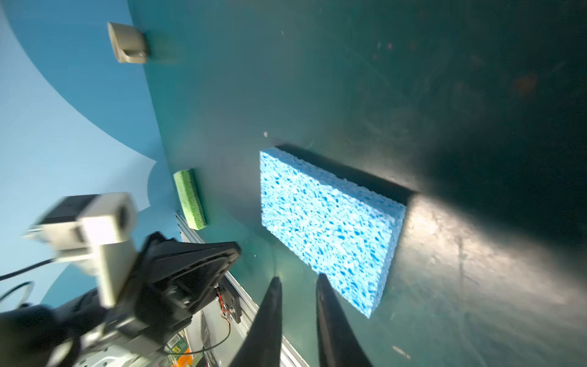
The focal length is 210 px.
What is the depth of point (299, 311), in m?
0.23
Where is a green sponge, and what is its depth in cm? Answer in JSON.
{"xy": [184, 177], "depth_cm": 40.8}
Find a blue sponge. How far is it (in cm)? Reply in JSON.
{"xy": [335, 222], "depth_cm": 13.5}
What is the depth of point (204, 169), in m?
0.35
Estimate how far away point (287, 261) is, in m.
0.23
